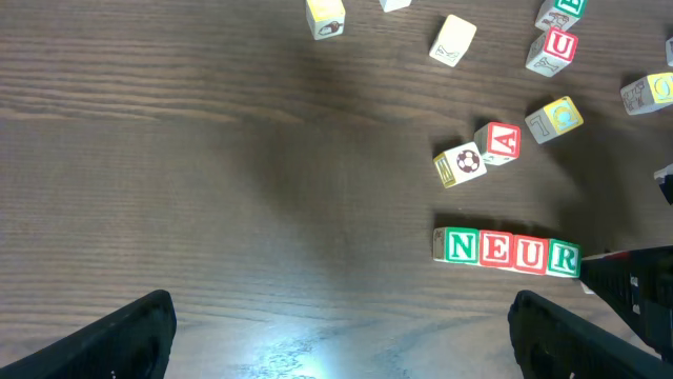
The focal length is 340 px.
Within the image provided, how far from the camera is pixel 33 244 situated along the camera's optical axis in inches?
11.51

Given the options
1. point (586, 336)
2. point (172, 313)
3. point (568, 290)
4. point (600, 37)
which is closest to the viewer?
point (586, 336)

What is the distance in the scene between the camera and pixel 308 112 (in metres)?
0.329

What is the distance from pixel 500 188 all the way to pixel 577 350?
28.7cm

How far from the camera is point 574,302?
316 millimetres

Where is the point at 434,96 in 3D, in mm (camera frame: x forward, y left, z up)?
(341, -96, 93)

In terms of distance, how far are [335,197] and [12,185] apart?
0.288m

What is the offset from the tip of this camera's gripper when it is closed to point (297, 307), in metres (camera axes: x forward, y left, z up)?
(0.203, 0.035, -0.069)

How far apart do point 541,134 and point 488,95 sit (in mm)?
63

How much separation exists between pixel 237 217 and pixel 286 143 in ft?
0.268

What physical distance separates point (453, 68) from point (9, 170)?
1.400 ft

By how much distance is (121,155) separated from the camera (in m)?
0.310

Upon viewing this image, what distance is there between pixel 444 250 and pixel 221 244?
0.194 metres

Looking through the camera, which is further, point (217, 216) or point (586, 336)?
point (217, 216)

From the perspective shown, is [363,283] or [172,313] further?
[363,283]

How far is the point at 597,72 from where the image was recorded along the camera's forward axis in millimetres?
359

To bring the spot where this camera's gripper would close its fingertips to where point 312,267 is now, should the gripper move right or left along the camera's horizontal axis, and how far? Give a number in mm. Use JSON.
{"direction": "left", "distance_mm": 22}

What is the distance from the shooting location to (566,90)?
35.3 cm

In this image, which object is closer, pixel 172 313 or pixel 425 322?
pixel 172 313

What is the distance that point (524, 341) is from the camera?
8.6cm

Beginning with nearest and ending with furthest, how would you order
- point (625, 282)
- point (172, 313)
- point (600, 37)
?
point (172, 313), point (625, 282), point (600, 37)

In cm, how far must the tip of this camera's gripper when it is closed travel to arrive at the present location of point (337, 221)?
21.8

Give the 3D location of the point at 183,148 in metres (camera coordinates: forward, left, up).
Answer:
(0.315, 0.144, 0.038)

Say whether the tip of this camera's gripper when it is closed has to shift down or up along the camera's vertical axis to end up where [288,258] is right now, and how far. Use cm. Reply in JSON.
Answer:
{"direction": "down", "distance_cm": 2.7}

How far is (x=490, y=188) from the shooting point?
1.079 ft

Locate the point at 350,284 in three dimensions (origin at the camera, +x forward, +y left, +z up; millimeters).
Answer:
(305, -11, -84)

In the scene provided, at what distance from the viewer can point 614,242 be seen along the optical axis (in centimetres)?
32.8
